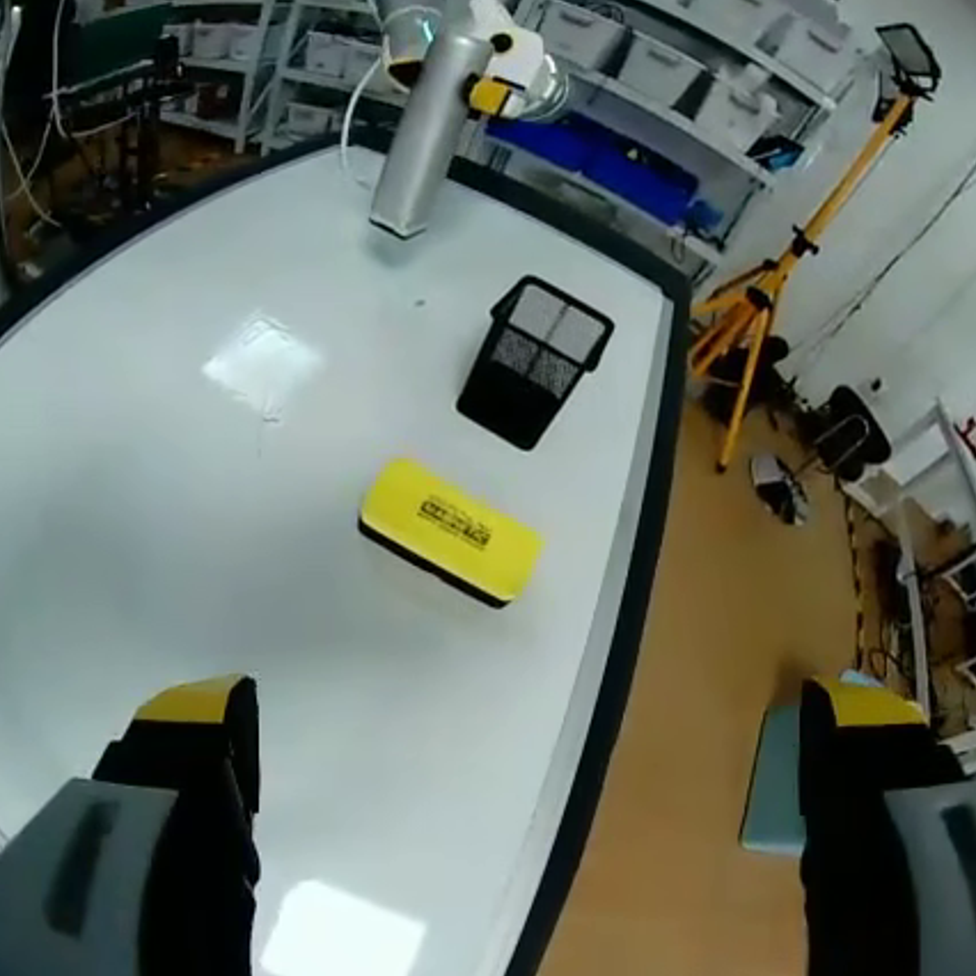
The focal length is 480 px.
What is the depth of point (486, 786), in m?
0.23
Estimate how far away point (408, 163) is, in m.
0.32
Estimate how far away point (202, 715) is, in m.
0.06
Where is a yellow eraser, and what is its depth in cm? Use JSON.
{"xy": [418, 514], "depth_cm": 28.3}
